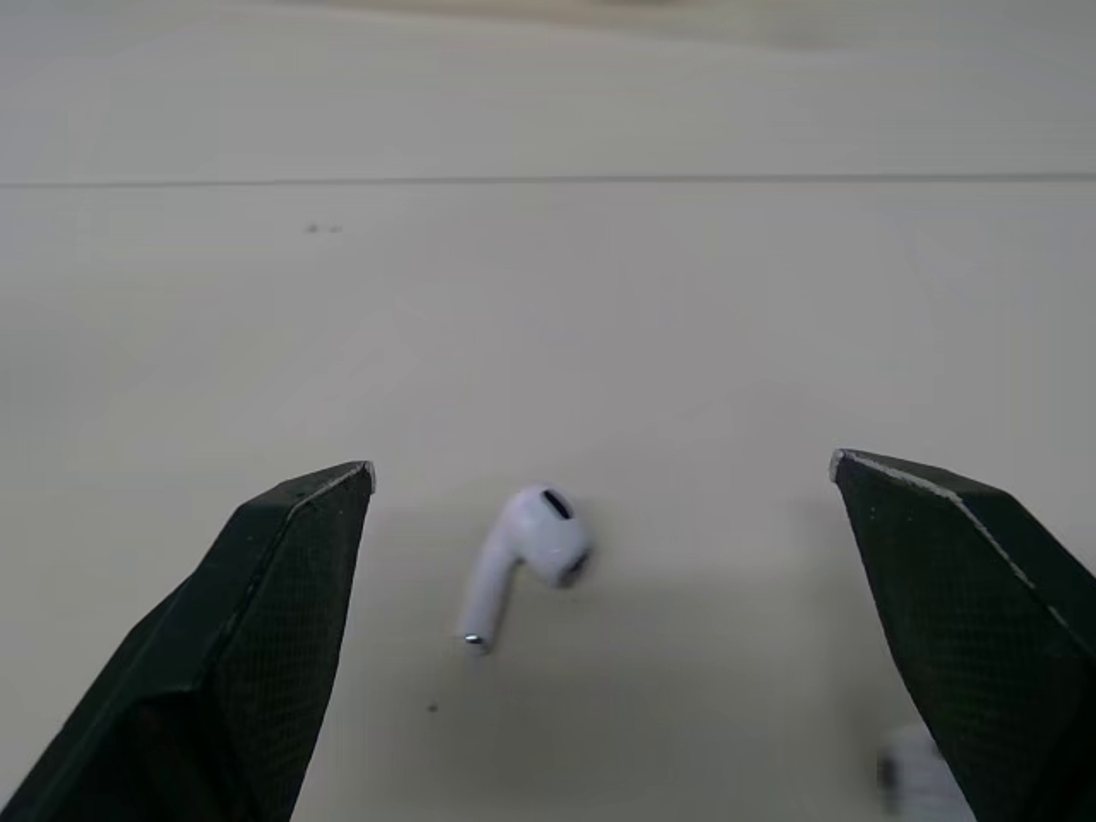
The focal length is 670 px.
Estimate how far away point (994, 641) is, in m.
0.066
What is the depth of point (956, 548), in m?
0.072
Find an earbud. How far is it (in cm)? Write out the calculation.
Location: (523, 559)
Opposite edges: (464, 604), (575, 512)
Size in pixels = √((575 - 464)² + (604 - 512)²) = 144 px
True size ≈ 2.4 cm
Distance = focal length × true size / size in pixels = 670 × 2.4 / 144 = 11.2 cm
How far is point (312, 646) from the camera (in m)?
0.076
